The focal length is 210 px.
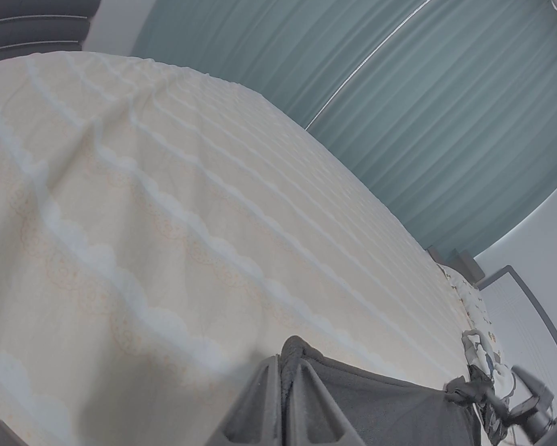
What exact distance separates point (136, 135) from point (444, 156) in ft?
5.43

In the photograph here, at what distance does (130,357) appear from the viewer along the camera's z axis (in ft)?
0.25

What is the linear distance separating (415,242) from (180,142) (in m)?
1.24

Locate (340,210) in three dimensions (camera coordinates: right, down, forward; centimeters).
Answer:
(13.2, -2.9, 44.3)

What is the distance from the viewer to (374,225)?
0.58m

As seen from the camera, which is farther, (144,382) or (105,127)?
(105,127)

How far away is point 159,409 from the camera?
0.07m

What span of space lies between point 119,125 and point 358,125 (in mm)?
1380

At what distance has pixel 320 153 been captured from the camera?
0.82 m

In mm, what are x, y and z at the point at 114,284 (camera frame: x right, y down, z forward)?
(-88, 30, 92)

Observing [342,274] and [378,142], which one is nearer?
[342,274]

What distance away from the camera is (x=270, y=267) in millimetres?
185

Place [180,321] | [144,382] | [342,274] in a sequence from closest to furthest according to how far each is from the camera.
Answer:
[144,382], [180,321], [342,274]

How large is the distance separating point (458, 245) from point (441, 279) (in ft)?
2.79

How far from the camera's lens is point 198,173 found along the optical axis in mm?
215

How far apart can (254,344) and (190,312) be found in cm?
4.7

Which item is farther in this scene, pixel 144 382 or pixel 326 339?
pixel 326 339

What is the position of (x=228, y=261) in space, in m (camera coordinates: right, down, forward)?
(-0.039, 0.029, 0.160)

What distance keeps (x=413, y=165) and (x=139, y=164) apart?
155.5cm

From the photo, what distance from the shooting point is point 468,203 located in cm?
124.8

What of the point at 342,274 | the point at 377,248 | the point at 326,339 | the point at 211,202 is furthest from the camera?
the point at 377,248

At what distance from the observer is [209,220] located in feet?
0.58

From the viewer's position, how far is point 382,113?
1192mm
